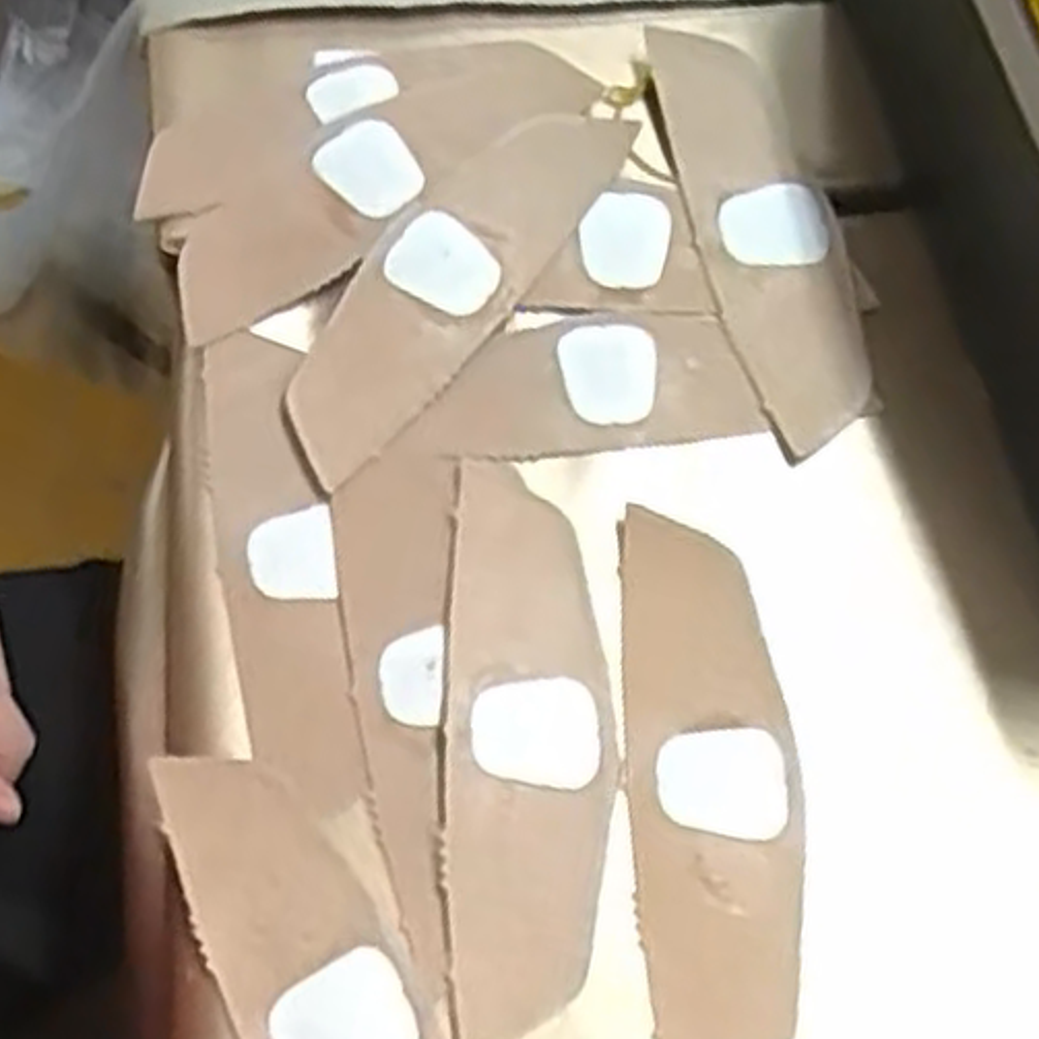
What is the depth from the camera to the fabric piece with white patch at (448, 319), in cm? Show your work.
Opposite edges: (617, 119), (309, 470)
Actual size across the view ≈ 16.9 cm
Size in the image = √((617 - 309)² + (470 - 119)²) = 467 px
Focal length ≈ 1430 px
Depth = focal length · actual size / size in the image = 1430 · 16.9 / 467 = 51.7 cm
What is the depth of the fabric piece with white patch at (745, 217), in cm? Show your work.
Opposite edges: (687, 32), (819, 451)
Actual size across the view ≈ 16.3 cm
Size in the image = √((819 - 687)² + (451 - 32)²) = 439 px
Depth = focal length · actual size / size in the image = 1430 · 16.3 / 439 = 53.1 cm
